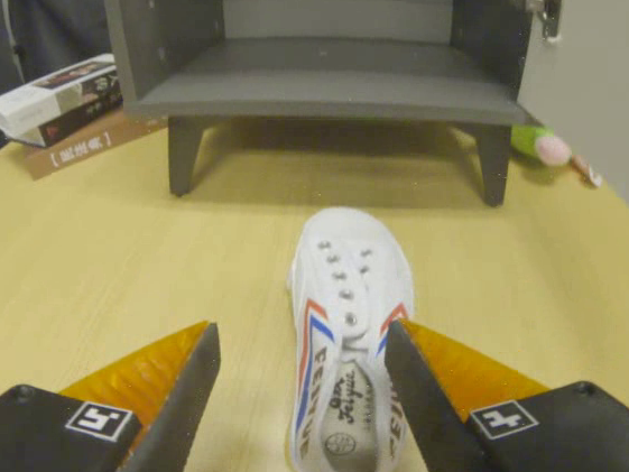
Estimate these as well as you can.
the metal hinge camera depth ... 170mm
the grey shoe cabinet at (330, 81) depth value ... 301mm
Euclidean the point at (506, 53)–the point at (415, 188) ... 199mm
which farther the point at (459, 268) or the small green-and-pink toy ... the small green-and-pink toy
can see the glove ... no
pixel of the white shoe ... (349, 339)
